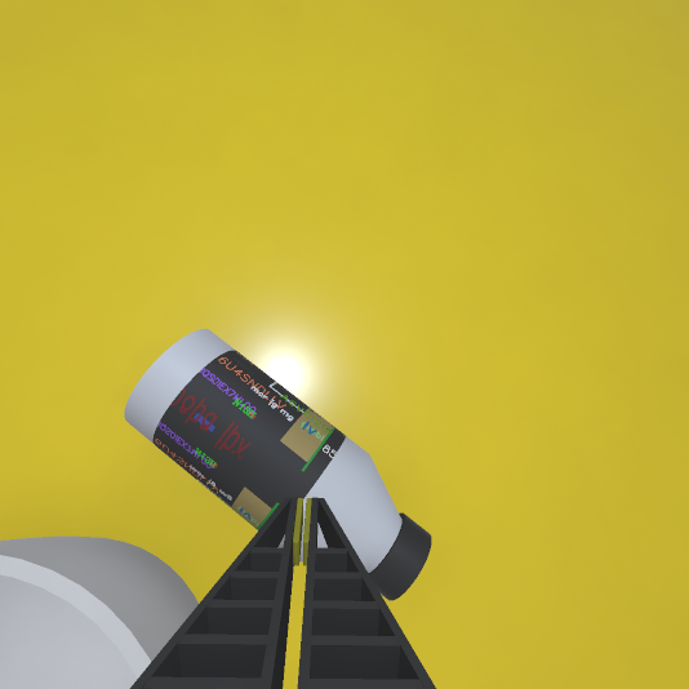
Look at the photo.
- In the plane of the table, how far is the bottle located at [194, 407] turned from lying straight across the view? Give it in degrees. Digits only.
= 36
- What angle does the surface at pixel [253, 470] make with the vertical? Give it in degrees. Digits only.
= 70
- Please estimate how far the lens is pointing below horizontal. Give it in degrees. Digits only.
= 70
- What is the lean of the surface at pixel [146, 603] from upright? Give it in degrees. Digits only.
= 2
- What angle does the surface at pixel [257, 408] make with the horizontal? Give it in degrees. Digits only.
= 22
